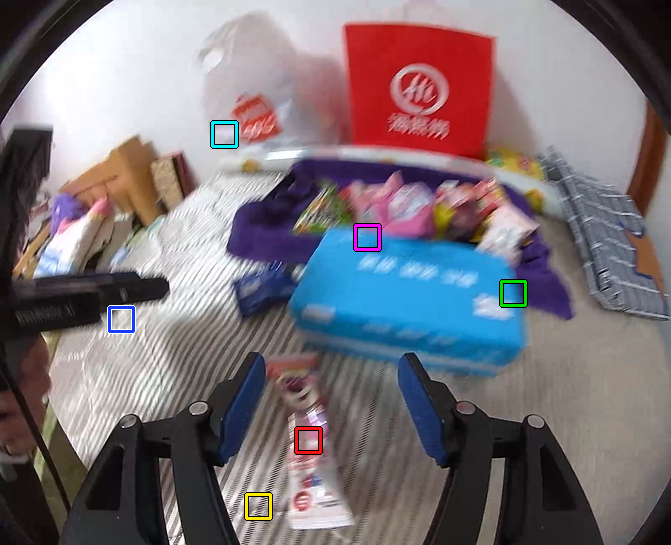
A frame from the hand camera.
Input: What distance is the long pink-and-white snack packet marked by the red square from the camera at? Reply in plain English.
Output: Estimated at 13.7 cm.
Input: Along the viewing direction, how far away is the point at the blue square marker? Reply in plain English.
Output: Somewhere near 23.2 cm.
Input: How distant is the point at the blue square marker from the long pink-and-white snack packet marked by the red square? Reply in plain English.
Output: approx 26.1 cm
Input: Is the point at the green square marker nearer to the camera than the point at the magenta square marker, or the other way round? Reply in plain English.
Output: The point at the green square marker is closer to the camera.
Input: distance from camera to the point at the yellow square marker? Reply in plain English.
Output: The depth is 12.1 cm.
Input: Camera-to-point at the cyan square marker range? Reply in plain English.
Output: Somewhere near 41.5 cm.
